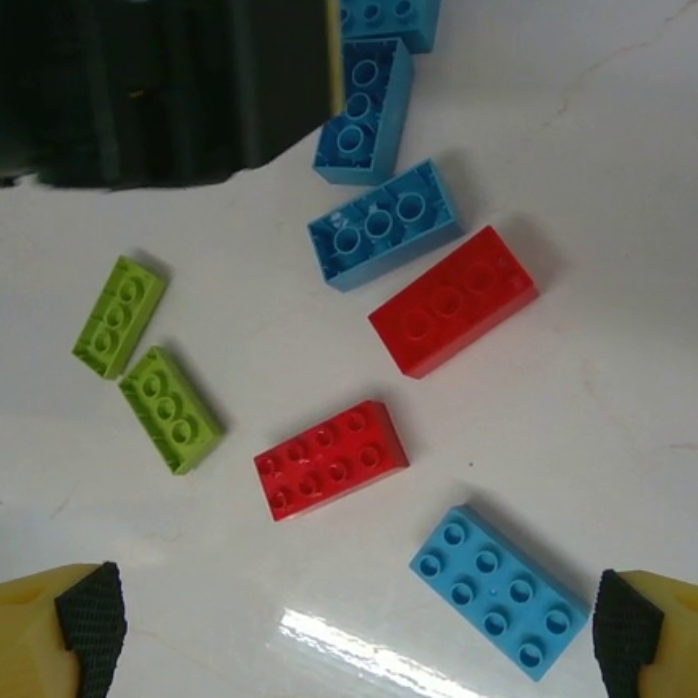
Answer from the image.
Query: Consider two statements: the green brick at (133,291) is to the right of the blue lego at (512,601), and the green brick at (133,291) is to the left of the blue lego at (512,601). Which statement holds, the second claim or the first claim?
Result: the second claim
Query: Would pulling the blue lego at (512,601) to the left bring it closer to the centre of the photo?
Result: yes
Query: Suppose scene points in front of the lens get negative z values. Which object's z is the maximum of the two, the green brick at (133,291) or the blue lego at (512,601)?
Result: the blue lego
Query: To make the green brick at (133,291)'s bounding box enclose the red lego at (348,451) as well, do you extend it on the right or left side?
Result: right
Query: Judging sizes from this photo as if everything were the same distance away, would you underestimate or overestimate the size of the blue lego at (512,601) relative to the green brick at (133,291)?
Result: overestimate
